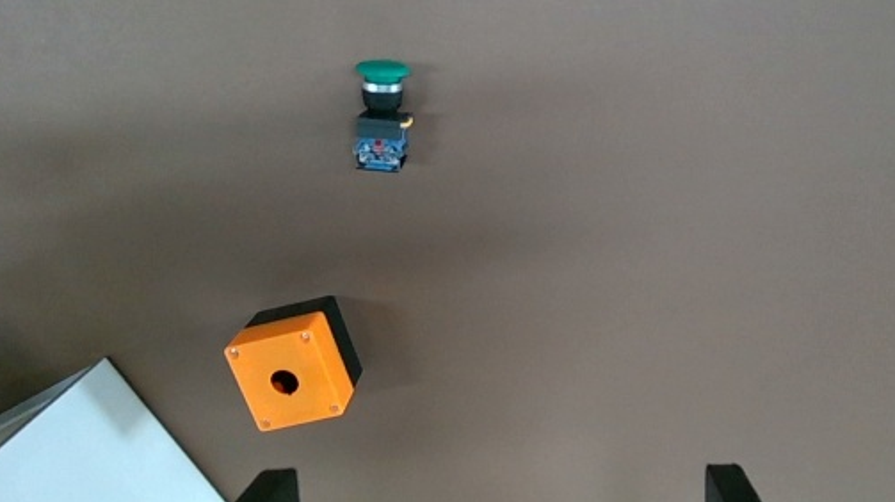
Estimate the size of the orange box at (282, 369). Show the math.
Real size ≈ 9.2 cm
Opposite edges: (238, 384), (353, 346)
Size in the image = sqrt((353 - 238)^2 + (384 - 346)^2) = 121 px
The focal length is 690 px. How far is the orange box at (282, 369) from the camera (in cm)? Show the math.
Depth = focal length * real size / size in the image = 690 * 9.2 / 121 = 52.5 cm
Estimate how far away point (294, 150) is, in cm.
53.5
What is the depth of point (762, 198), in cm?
55.0
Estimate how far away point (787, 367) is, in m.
0.60
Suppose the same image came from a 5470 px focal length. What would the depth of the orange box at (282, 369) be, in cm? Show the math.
Depth = focal length * real size / size in the image = 5470 * 9.2 / 121 = 415.9 cm
